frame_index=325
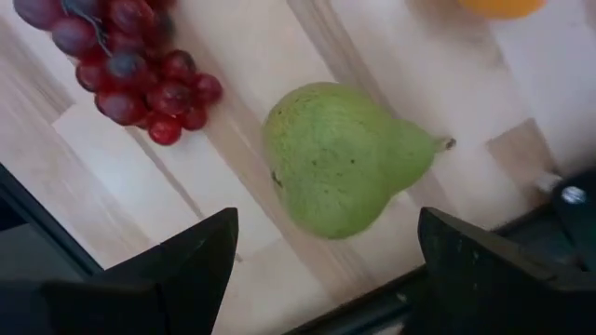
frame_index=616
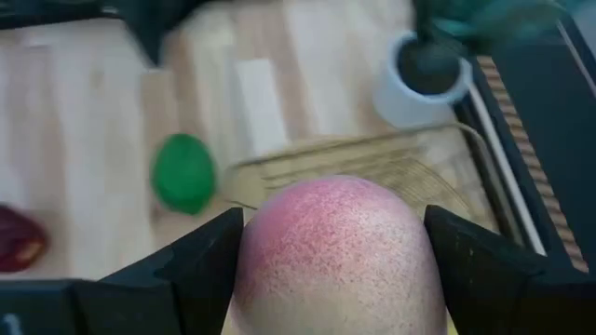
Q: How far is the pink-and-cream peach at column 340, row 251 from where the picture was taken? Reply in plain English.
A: It's roughly 8.2 cm from the lens.
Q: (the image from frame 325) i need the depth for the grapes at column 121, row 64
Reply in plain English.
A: Maybe 13.9 cm.
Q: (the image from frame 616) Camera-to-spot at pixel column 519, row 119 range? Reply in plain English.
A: It's about 38.7 cm away.
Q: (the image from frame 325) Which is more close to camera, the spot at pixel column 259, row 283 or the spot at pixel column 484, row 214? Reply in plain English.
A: The closer one is the spot at pixel column 484, row 214.
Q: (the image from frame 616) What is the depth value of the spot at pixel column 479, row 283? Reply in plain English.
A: Maybe 7.4 cm.
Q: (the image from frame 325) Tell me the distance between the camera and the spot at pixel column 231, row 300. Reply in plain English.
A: 22.9 cm or so.
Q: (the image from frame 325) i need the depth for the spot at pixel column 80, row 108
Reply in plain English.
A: Around 19.5 cm.
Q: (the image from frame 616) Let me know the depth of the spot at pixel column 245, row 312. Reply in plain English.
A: 8.7 cm.
